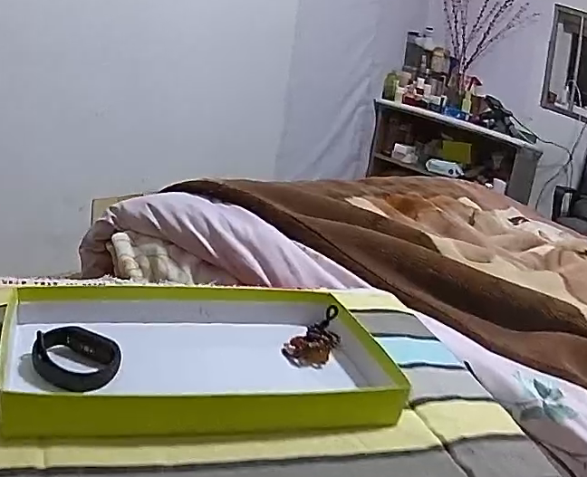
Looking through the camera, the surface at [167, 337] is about four hundred thirty-three millimetres away.
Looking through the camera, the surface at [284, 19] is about one thousand nine hundred twenty-nine millimetres away.
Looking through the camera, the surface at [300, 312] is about five hundred four millimetres away.
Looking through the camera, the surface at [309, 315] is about five hundred seven millimetres away.
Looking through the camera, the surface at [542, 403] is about five hundred sixty-one millimetres away.
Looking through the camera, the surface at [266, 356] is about four hundred thirty-nine millimetres away.
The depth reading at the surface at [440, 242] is nine hundred thirty-nine millimetres.
